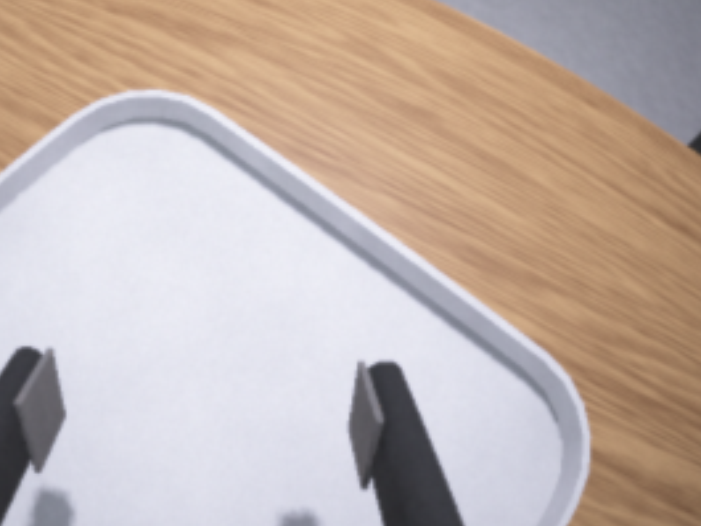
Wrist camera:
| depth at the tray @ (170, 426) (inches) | 7.0 |
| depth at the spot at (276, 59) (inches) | 10.5 |
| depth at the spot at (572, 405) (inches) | 8.0 |
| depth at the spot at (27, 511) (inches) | 5.9 |
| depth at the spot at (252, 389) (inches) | 7.5 |
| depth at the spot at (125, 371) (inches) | 7.1 |
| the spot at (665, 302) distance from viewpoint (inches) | 10.2 |
